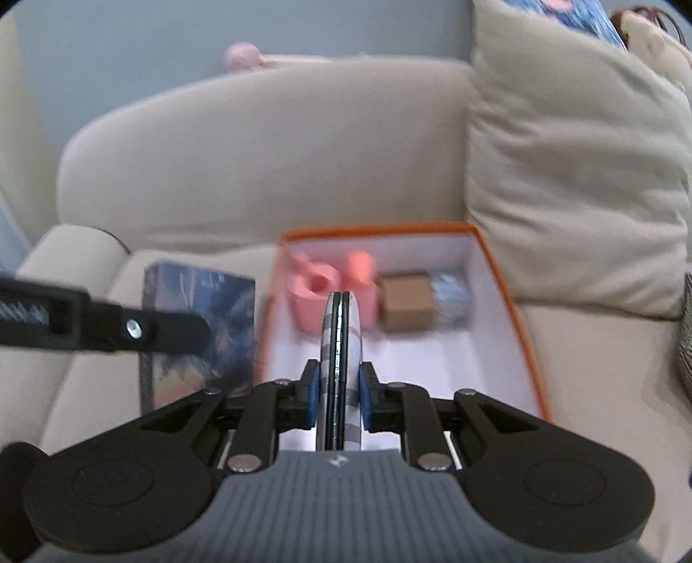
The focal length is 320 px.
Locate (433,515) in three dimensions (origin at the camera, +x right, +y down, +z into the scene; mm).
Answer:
(13, 34, 40)

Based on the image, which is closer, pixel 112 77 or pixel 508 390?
pixel 508 390

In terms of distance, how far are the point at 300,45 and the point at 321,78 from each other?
0.183m

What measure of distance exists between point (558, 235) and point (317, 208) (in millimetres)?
359

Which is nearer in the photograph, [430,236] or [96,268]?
[430,236]

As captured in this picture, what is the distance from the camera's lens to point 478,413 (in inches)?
2.98

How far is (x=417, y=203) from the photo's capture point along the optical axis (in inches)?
18.82

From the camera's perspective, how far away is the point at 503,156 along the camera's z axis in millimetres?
343

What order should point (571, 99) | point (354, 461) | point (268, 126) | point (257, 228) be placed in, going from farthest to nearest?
point (257, 228)
point (268, 126)
point (571, 99)
point (354, 461)

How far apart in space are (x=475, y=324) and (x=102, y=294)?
25.31 inches

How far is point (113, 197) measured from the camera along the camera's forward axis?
1.714ft

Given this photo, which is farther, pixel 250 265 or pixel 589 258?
pixel 250 265

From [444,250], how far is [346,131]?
0.240 metres

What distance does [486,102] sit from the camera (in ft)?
1.075

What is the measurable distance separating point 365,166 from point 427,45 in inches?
12.38

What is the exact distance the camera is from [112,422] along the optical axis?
0.325m

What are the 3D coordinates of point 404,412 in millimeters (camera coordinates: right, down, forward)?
(15, 31, 81)

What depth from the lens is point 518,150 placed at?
0.327 meters

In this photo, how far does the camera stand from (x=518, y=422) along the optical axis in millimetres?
69

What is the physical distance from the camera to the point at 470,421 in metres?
0.073

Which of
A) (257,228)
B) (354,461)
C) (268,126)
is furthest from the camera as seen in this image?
(257,228)

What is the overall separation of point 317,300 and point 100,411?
0.353 m

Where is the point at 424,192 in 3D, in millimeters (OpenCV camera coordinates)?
(119, -157, 468)
